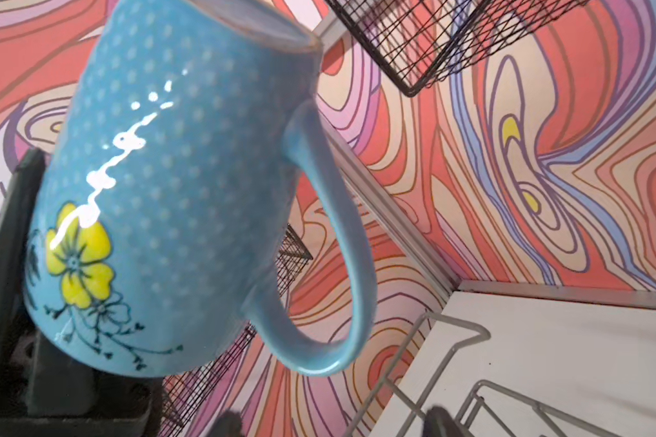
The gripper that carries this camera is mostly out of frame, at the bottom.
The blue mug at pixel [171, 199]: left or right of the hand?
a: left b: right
a
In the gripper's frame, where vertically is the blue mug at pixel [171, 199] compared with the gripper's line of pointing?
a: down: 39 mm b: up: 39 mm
b
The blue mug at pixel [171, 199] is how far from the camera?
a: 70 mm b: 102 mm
b
